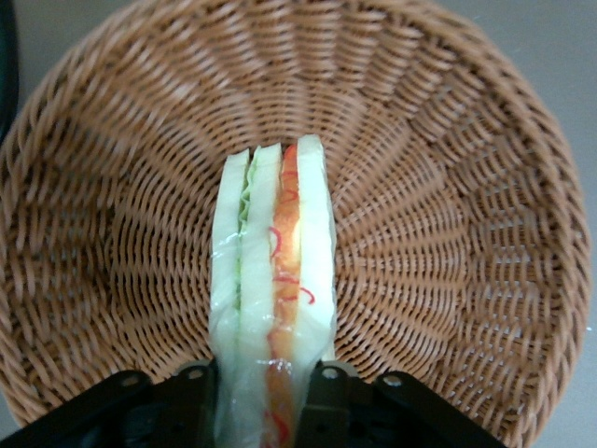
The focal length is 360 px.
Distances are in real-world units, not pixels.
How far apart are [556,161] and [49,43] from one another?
0.287 m

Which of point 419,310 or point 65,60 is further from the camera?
point 419,310

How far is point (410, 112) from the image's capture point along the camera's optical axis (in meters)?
0.205

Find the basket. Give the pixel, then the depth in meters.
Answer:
(448, 234), 0.214 meters

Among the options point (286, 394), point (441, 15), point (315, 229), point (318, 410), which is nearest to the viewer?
point (318, 410)

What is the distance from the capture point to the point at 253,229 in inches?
5.75

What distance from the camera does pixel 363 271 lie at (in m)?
0.214

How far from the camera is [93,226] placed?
0.203 m

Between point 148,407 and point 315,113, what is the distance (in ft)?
0.539

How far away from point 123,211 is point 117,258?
0.028m

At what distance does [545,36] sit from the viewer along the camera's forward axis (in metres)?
0.229

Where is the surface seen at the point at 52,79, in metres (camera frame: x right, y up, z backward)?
(-0.113, 0.068, -0.164)

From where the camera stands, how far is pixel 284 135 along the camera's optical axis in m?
0.206

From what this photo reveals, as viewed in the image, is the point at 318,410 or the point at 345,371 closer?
the point at 318,410

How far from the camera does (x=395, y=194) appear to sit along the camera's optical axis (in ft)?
0.691

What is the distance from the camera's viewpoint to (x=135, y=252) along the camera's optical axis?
0.684ft

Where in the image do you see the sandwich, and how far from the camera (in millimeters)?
(270, 280), 134 millimeters

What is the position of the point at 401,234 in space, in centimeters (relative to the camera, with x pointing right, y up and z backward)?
(5.9, -0.3, -21.1)

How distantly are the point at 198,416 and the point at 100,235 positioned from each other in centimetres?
15.7
